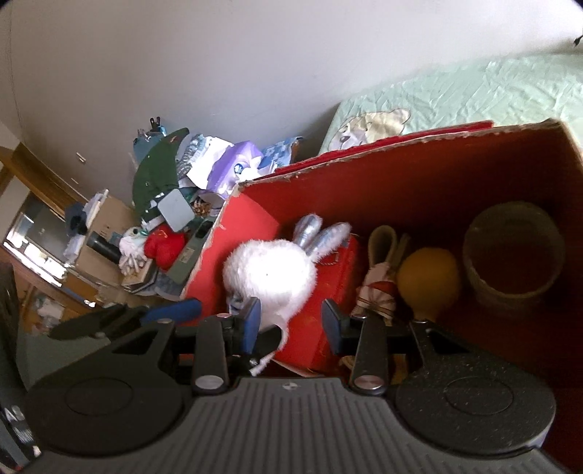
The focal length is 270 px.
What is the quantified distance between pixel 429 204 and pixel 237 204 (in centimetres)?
18.1

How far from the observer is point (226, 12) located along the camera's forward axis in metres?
0.418

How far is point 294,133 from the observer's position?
2.253 feet

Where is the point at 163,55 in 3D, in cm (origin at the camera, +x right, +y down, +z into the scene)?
(-34.4, -48.4, 54.9)

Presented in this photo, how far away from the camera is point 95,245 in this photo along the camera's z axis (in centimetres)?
77.2

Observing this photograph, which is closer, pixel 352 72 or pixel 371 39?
pixel 371 39

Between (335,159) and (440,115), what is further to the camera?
(440,115)

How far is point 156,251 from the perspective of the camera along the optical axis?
60.5cm

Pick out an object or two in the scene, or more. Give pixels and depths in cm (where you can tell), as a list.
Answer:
- woven basket (514, 263): 15.6 cm
- flat red packet (328, 292)
- yellow ball (426, 281): 18.0 cm
- small tan doll (379, 284): 20.7 cm

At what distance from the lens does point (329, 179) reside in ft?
0.715

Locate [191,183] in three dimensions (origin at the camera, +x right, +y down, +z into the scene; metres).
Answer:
(-0.228, -0.121, 0.579)

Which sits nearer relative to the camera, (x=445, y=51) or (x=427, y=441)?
(x=427, y=441)

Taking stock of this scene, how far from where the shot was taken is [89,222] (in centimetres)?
88.1

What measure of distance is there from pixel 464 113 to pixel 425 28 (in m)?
0.200

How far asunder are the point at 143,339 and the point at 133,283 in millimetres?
737

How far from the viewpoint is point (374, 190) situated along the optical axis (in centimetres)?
20.9

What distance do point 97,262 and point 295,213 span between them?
1.000m

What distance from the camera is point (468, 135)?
132 mm
